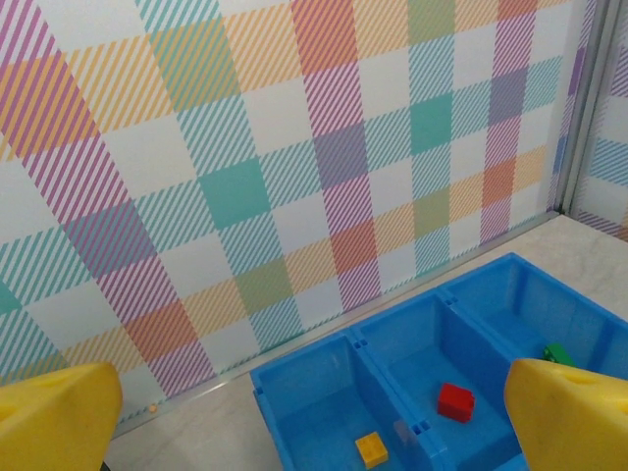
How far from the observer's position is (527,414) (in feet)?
0.278

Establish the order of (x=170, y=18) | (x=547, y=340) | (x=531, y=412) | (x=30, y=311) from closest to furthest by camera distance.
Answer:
(x=531, y=412), (x=170, y=18), (x=30, y=311), (x=547, y=340)

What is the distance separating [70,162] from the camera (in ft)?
1.450

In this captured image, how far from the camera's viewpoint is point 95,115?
1.419 feet

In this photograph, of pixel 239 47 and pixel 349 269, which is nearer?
pixel 239 47

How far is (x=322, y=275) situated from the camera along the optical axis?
692 mm

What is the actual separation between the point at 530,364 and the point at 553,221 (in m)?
0.923

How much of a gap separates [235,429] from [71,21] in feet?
1.837

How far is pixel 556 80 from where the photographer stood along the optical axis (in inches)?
29.05

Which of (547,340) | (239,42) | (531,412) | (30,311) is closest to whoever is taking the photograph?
(531,412)

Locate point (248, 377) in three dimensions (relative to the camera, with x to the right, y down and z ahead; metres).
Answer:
(-0.102, 0.239, 0.655)

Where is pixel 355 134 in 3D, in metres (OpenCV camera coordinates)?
(0.073, -0.157, 0.594)

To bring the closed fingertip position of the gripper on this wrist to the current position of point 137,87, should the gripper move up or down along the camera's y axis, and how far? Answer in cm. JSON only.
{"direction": "up", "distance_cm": 20.6}

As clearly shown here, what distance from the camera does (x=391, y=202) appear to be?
687 mm

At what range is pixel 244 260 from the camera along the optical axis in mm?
607

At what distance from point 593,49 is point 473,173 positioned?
0.318 metres

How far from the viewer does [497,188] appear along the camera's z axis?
0.801m

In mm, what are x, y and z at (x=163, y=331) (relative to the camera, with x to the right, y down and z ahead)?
(-226, 147, 598)

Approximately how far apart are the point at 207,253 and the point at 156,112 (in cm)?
21.0

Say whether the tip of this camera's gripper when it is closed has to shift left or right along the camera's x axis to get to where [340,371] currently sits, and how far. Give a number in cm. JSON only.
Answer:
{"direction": "right", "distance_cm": 4.7}

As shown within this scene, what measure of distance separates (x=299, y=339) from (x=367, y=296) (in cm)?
15.9

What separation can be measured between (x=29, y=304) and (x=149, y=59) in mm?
345

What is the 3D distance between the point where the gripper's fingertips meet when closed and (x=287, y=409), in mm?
526

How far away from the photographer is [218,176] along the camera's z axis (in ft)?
1.731

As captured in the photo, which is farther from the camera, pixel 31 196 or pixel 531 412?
pixel 31 196

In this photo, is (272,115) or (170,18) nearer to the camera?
(170,18)

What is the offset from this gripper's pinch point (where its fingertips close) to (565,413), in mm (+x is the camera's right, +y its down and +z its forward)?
(48, -1, -20)
